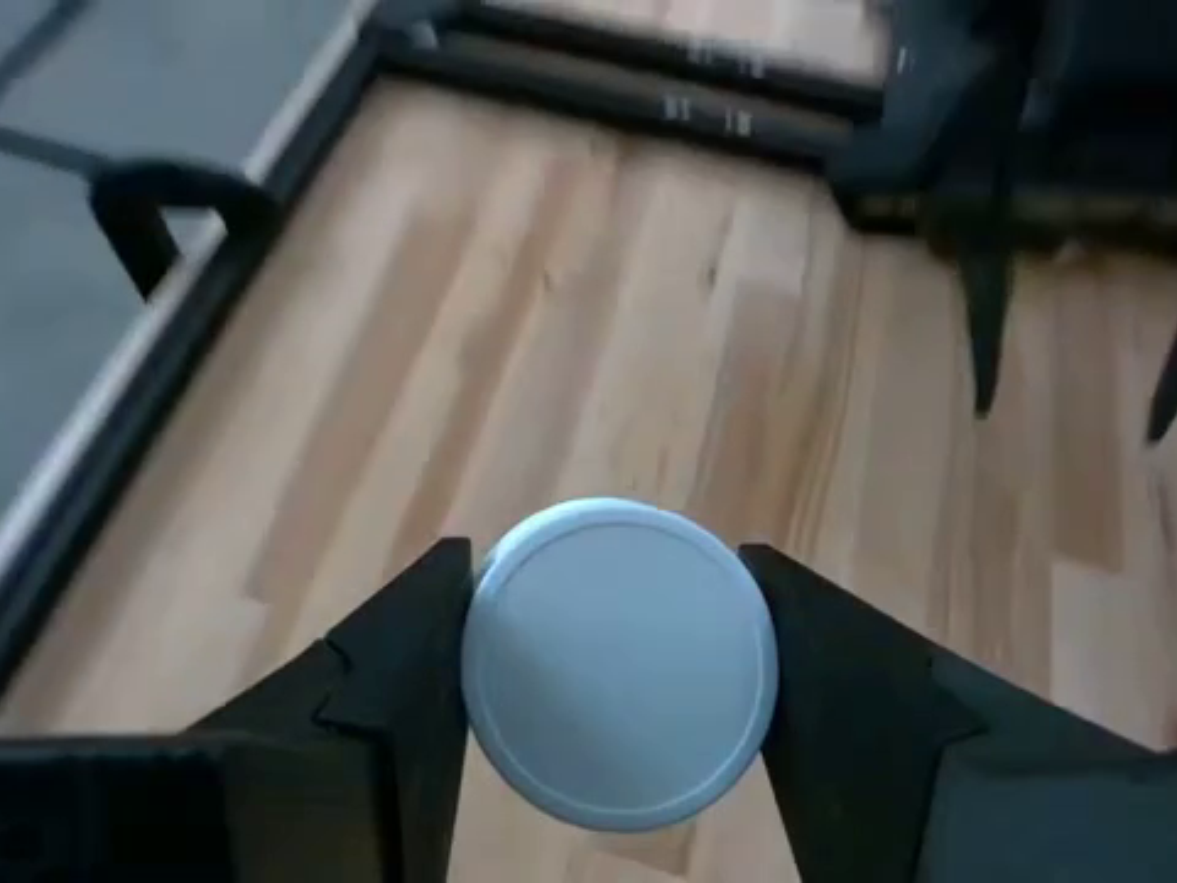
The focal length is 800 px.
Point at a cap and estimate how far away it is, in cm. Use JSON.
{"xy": [619, 634], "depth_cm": 8.8}
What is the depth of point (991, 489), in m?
0.375
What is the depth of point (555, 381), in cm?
39.7
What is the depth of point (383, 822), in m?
0.064
